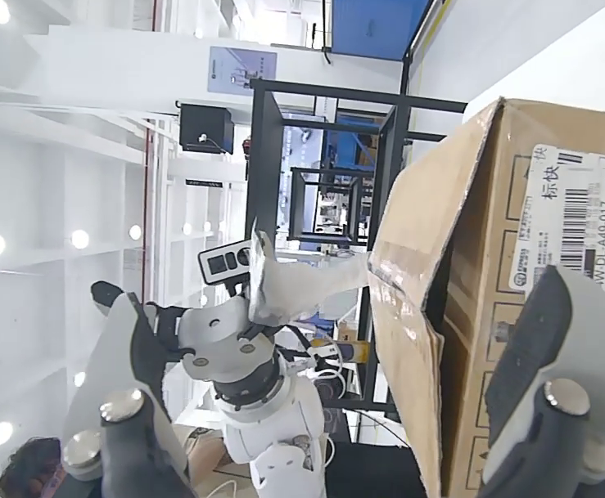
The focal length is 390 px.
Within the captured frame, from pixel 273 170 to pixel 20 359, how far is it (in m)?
4.35

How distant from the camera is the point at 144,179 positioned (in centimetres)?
571.0

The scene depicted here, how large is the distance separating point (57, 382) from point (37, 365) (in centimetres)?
34.5

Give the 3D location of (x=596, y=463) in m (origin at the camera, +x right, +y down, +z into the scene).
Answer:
(0.054, 0.041, 0.066)

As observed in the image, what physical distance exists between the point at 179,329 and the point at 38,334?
16.169ft

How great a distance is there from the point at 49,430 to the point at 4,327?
4.281ft

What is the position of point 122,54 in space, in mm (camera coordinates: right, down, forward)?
(-1683, -1771, 3819)

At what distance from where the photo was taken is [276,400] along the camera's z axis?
1.190 ft

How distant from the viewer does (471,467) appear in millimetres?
202

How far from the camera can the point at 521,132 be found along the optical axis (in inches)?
7.37

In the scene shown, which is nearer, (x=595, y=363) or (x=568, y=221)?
(x=595, y=363)

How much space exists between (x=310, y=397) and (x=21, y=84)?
427.9cm

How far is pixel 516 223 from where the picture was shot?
193 mm

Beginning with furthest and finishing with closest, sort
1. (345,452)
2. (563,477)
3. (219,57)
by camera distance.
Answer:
(219,57)
(345,452)
(563,477)

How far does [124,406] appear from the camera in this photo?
0.08 metres

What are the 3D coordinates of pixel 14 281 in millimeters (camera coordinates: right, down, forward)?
(-2808, 346, 4096)

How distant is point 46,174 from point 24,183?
0.28 meters

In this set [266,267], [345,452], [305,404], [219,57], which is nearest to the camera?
[266,267]

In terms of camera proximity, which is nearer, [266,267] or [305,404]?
[266,267]

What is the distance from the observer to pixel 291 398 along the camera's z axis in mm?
379

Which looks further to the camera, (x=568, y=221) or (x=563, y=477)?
(x=568, y=221)

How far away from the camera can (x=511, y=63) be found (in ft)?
6.35

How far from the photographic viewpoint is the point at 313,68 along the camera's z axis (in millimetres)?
4244
